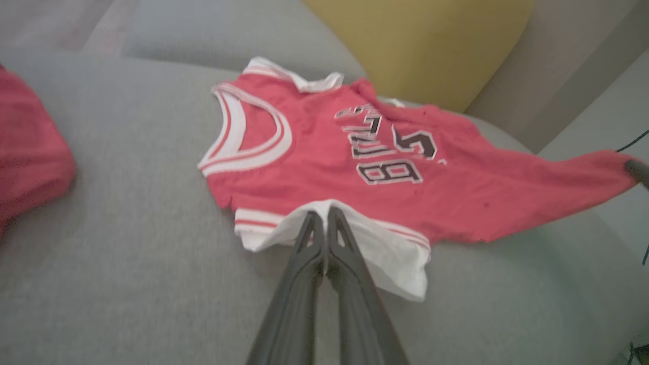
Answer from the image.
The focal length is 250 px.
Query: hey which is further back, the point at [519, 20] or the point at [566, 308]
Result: Probably the point at [519, 20].
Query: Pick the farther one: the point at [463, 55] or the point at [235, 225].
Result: The point at [463, 55] lies farther out.
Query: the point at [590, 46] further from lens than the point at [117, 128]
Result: Yes
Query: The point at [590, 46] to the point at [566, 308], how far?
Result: About 25.1 inches, straight-line.
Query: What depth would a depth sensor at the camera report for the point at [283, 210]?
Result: Approximately 7.4 inches.
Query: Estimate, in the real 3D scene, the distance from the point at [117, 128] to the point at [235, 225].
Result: Best guess: 5.8 inches.
